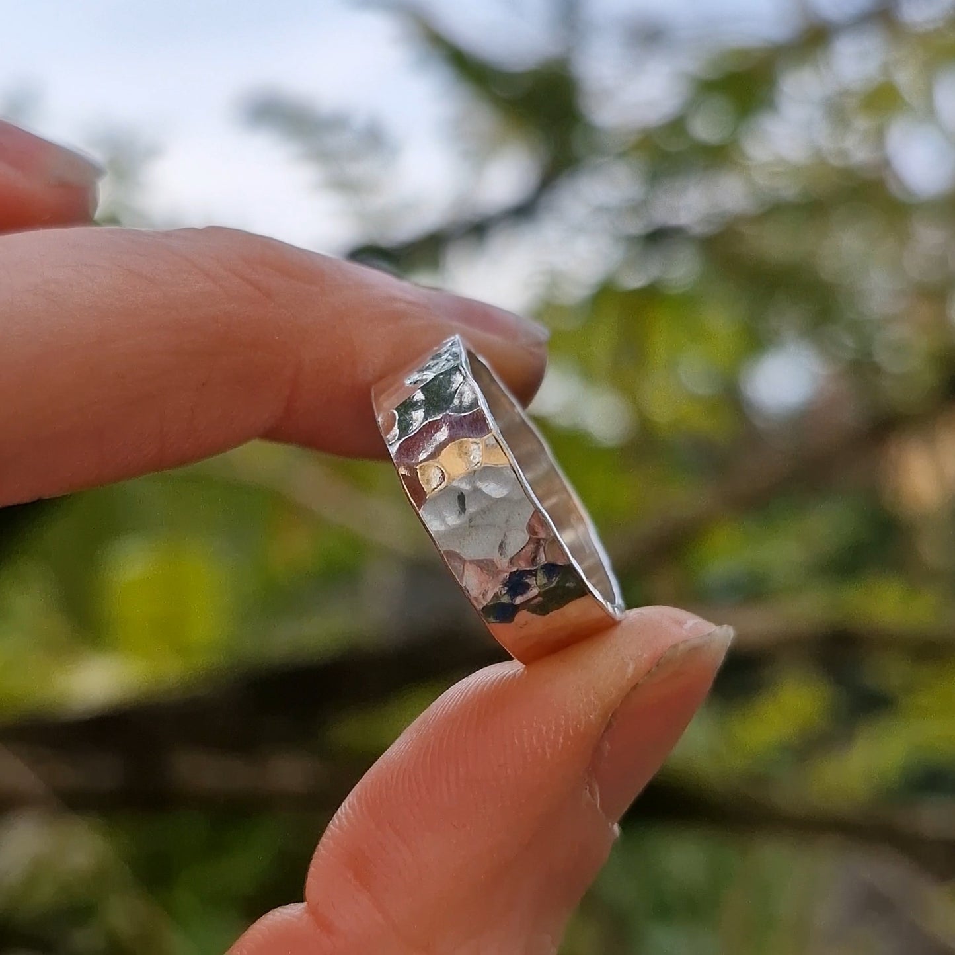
[request] What's the depth of the silver ring at (496, 502) in this frame in inches?
[reply] Around 3.4 inches.
[request] In this picture, how far from the camera is the surface at (449, 320) in inches?
[reply] Around 4.0 inches.
[request] Find the distance between the surface at (449, 320) and the silver ring at (496, 502). I need it in inches.
[reply] Around 0.8 inches.
[request] the camera and the surface at (107, 261) less than 5.7 inches apart? (Y/N)
[reply] Y.
[request] Say the depth of the surface at (583, 721). I need it in inches.
[reply] Around 3.3 inches.
[request] What is the depth value of the surface at (490, 536) in inches?
[reply] Around 3.4 inches.
